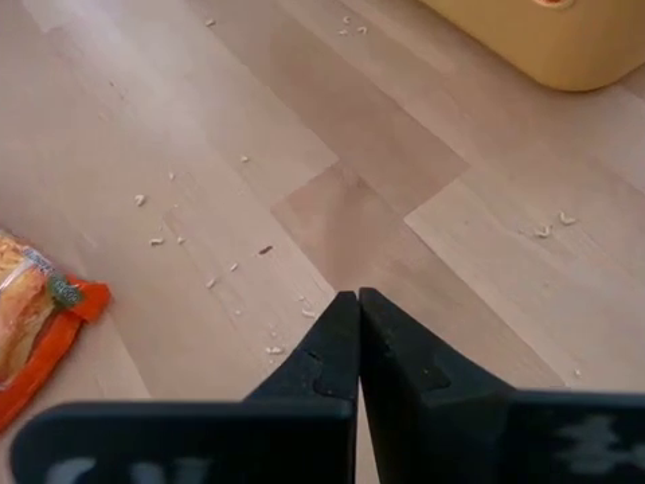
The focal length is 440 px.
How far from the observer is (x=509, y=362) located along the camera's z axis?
0.181 m

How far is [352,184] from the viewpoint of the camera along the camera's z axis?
0.227 metres

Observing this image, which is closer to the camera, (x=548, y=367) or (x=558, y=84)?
(x=548, y=367)

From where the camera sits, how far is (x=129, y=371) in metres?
0.195

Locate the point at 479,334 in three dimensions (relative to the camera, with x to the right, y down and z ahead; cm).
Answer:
(6.6, 3.9, 18.7)

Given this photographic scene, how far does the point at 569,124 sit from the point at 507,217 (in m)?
0.067

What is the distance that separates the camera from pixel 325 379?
63 mm

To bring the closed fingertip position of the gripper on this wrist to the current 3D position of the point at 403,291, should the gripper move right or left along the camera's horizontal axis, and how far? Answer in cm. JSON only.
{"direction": "right", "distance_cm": 2.9}

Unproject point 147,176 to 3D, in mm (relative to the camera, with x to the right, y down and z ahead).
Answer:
(-99, -37, 245)

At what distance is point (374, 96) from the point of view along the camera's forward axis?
0.253 m

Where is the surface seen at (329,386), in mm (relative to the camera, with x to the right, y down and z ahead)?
(1, 20, 62)

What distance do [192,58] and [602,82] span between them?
0.239 meters

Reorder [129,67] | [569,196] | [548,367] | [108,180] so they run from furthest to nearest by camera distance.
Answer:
[129,67] > [108,180] > [569,196] > [548,367]

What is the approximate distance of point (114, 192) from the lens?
0.242 meters

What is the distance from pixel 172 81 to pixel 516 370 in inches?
9.98

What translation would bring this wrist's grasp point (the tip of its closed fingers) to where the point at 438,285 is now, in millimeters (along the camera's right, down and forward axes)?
(45, 1, 89)

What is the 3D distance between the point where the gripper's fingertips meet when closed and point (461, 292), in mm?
102

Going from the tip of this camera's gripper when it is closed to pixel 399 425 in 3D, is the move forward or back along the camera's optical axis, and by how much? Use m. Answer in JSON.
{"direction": "back", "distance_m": 0.039}

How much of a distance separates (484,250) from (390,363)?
0.145m

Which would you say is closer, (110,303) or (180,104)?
(110,303)

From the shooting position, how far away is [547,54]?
8.56 inches

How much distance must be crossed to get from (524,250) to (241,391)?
142mm

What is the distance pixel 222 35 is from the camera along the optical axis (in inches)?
11.46

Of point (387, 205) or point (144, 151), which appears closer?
point (387, 205)

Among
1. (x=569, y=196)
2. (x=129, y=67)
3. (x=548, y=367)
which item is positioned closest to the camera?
(x=548, y=367)

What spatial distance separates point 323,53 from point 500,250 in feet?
0.534

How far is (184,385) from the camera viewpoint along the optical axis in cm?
19.0
